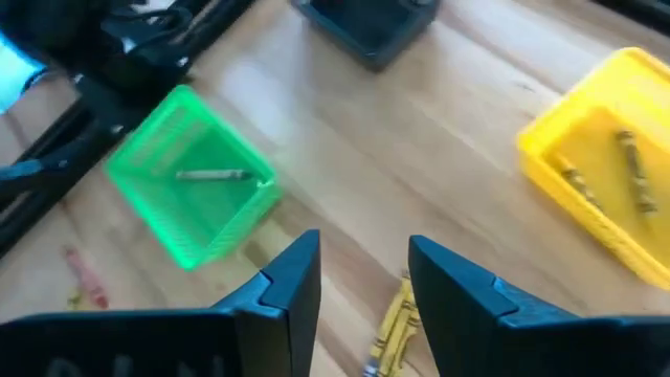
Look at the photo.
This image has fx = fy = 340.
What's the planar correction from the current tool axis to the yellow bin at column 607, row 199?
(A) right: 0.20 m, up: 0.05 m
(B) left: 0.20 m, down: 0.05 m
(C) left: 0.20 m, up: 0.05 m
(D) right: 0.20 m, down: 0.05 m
D
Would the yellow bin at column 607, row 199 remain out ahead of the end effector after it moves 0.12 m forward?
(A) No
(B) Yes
B
